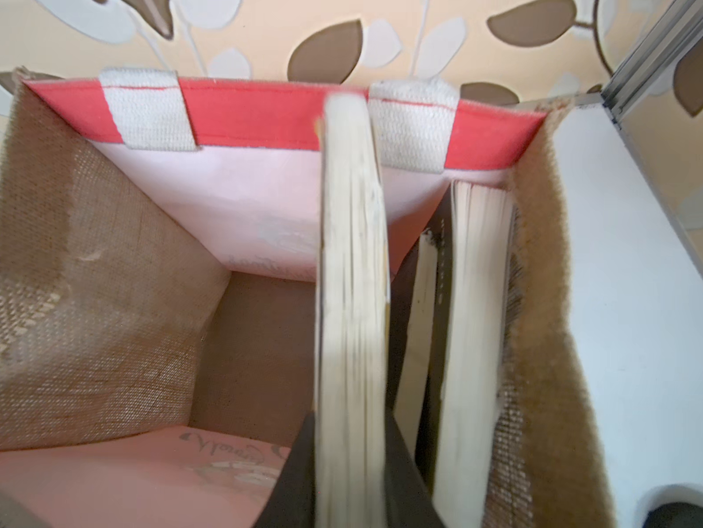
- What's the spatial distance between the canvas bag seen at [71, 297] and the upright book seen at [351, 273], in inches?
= 6.4
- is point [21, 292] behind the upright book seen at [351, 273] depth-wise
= Yes
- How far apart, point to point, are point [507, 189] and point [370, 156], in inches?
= 3.3
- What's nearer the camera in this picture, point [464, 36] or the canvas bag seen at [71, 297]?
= canvas bag seen at [71, 297]
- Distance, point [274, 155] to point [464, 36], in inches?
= 13.1
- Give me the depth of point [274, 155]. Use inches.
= 6.0
